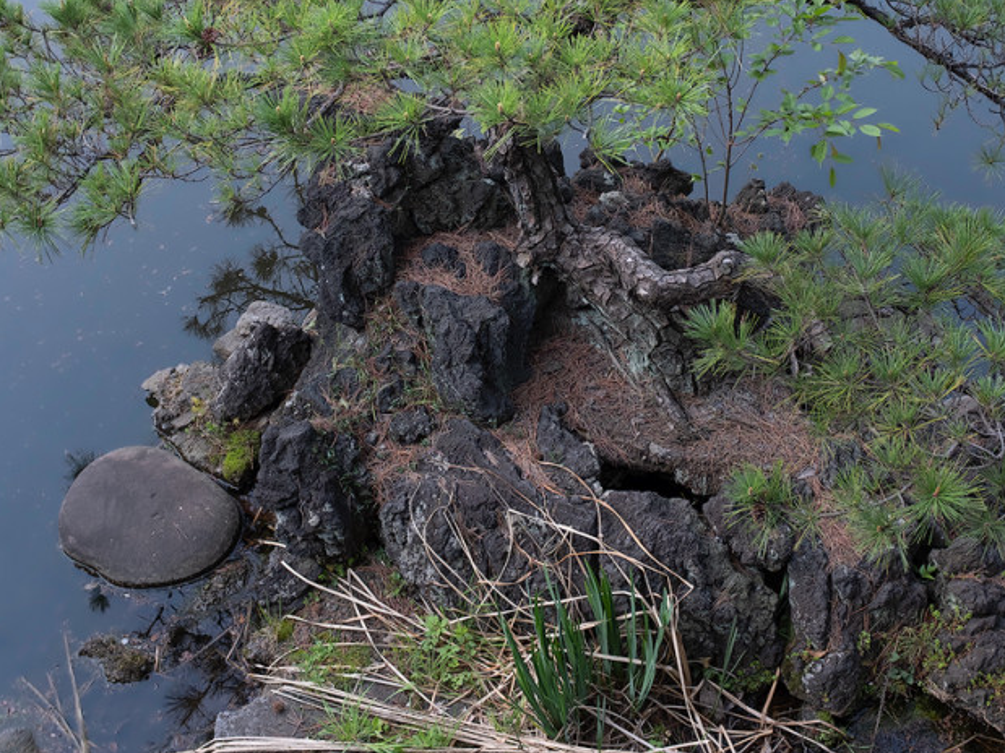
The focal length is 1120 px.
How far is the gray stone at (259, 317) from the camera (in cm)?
465.2
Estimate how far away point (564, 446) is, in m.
3.36
